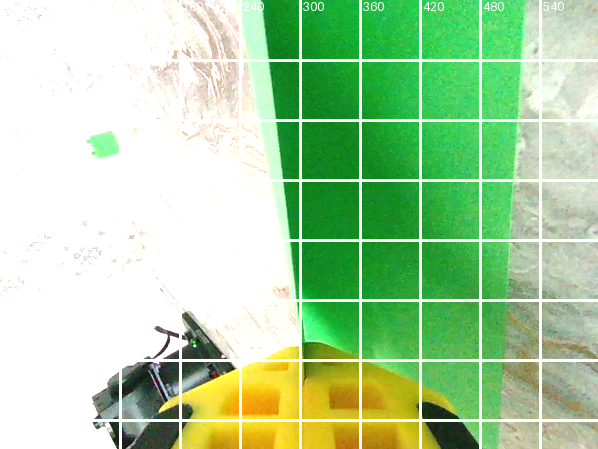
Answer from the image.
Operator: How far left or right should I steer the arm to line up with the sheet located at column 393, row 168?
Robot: right by 2.1 centimeters
